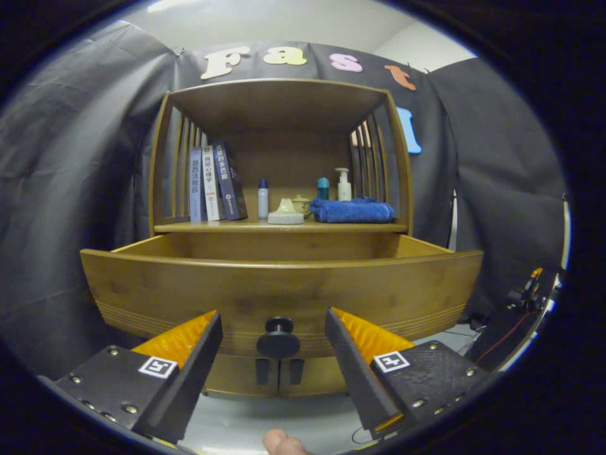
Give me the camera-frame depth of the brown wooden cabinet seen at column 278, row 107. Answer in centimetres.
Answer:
49.3 centimetres
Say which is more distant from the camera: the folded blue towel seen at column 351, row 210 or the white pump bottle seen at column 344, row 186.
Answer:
the white pump bottle
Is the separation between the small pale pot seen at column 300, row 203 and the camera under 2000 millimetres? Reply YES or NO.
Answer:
YES
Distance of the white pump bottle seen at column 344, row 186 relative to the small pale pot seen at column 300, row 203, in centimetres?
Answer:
16.2 centimetres
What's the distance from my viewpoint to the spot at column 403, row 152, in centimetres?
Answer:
39.0 centimetres
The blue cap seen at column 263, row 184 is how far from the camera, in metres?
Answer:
0.625 metres
